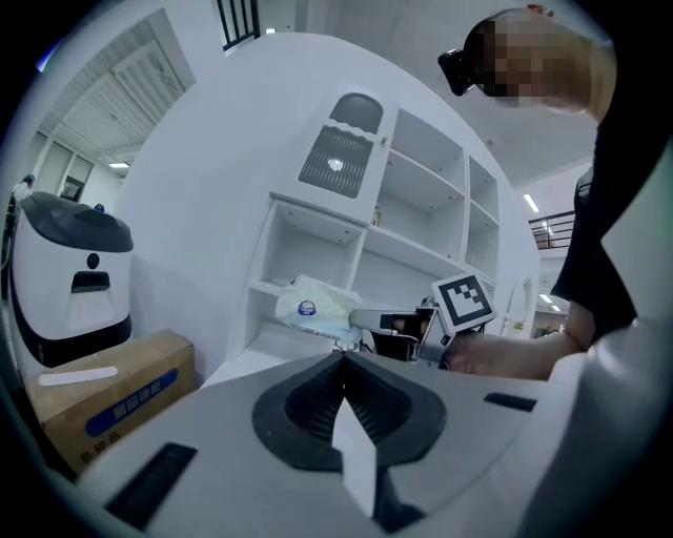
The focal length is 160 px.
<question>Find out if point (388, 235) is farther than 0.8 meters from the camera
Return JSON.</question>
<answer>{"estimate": false}</answer>
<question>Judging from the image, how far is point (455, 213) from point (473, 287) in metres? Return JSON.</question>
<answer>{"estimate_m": 0.61}</answer>
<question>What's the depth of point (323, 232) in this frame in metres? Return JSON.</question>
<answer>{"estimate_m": 0.58}</answer>
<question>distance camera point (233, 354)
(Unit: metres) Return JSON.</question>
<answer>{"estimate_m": 0.38}</answer>
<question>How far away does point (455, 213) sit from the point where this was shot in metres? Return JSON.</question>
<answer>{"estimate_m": 0.58}</answer>
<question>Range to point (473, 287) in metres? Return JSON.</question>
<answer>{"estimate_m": 0.15}</answer>
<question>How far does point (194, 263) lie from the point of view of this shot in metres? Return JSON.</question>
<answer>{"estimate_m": 0.58}</answer>
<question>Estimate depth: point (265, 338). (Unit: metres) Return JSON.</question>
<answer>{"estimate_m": 0.57}</answer>
